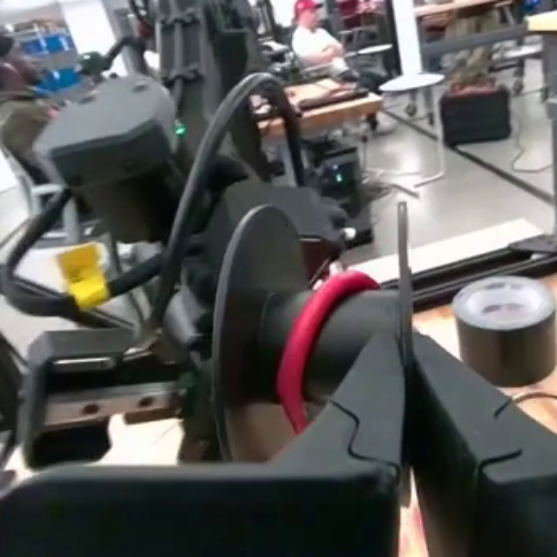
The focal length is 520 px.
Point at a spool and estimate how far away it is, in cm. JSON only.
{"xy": [504, 305], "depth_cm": 54.8}
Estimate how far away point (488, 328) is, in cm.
51.3
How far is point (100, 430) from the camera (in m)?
0.21
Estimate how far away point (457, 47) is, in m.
4.49
